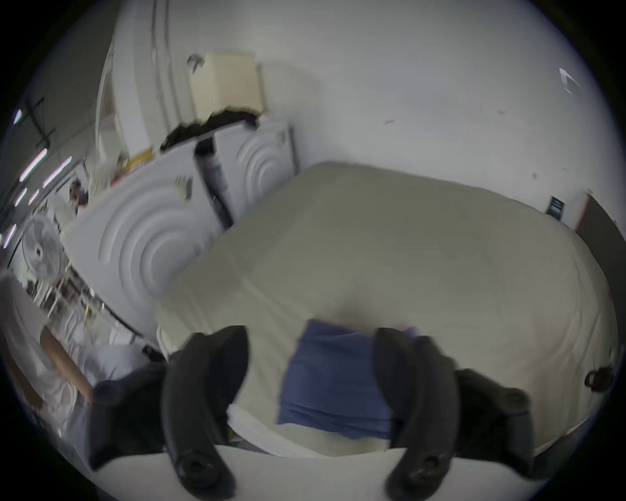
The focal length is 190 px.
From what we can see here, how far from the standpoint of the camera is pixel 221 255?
53.5 centimetres

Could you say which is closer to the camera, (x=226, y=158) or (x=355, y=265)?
(x=355, y=265)

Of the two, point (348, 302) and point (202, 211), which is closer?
point (348, 302)

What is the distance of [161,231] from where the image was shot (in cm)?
50.7

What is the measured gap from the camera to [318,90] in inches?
33.00

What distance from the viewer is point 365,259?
448 mm

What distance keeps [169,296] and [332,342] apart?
0.493 m

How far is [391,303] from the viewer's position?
0.348m

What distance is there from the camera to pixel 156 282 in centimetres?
50.9

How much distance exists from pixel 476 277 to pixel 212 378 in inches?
21.04

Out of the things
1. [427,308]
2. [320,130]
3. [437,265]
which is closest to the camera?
[427,308]

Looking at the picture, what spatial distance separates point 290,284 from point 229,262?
21.6 centimetres

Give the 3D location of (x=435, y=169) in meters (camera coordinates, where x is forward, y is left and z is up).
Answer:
(0.843, -0.700, 0.467)

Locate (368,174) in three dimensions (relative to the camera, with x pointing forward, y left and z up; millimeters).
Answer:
(886, -286, 403)

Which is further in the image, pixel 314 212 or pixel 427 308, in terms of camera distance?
pixel 314 212

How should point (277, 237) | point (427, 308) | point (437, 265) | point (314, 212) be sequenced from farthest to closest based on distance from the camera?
point (314, 212) > point (277, 237) > point (437, 265) > point (427, 308)

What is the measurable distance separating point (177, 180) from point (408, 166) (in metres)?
1.145

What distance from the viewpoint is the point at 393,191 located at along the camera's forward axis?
2.300ft

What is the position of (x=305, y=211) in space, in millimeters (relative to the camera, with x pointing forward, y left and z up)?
(653, 27, 144)

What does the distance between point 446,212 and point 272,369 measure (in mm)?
721

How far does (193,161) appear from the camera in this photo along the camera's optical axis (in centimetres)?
54.6

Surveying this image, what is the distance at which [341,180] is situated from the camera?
83.1cm

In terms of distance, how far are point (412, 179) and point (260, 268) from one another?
0.824 meters
